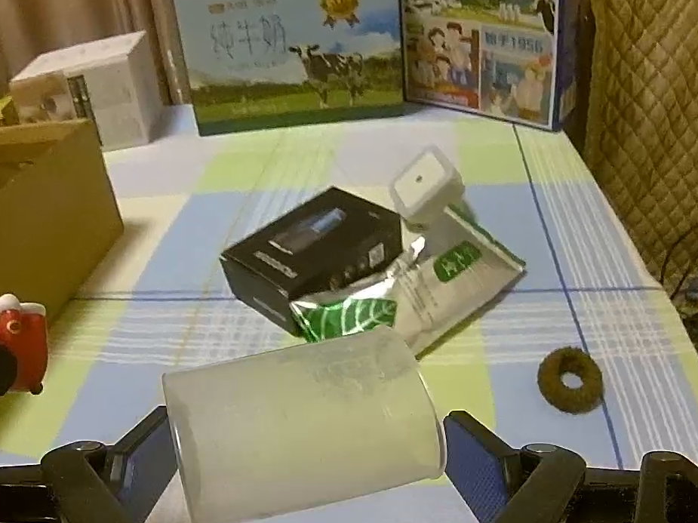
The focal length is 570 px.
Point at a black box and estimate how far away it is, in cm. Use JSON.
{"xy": [336, 238], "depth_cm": 43.8}
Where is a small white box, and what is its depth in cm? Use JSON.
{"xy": [106, 81], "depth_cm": 67.3}
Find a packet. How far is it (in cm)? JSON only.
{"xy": [454, 269], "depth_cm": 40.3}
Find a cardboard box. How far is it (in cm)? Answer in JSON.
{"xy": [303, 44], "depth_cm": 65.3}
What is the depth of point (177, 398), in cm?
13.7
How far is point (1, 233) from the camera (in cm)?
38.6
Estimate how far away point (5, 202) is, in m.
0.388
